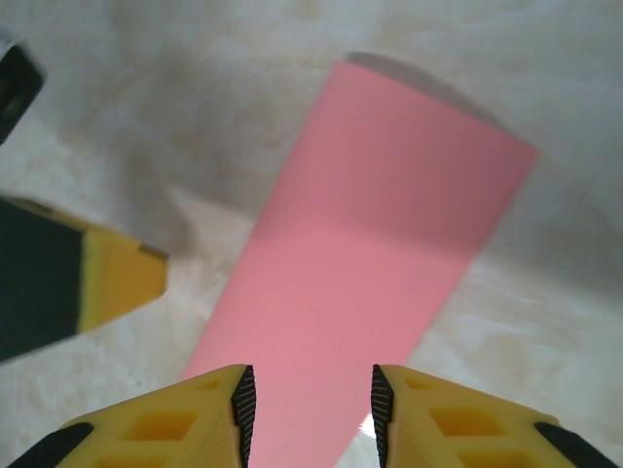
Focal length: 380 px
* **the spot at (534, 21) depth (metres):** 0.146
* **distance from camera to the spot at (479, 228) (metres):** 0.154
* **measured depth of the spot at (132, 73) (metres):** 0.260
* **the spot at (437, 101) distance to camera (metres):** 0.163
